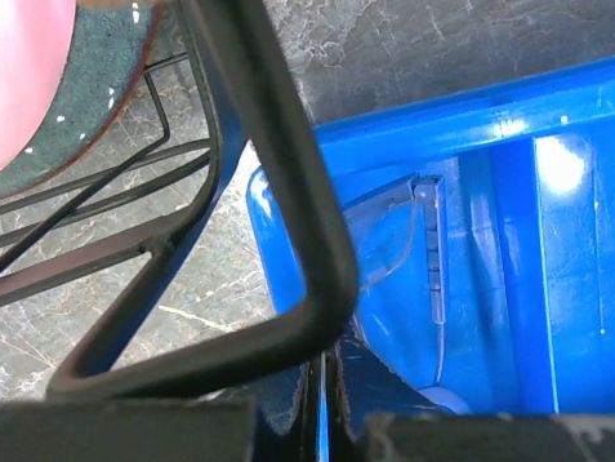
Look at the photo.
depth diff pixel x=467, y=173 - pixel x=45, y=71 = 5.2 cm
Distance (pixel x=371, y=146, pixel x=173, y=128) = 12.0 cm
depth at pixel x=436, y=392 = 25.8 cm
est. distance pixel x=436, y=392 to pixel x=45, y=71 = 22.3 cm
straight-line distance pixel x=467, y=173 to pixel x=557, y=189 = 4.2 cm
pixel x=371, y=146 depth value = 14.2 cm
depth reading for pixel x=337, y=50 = 21.5 cm
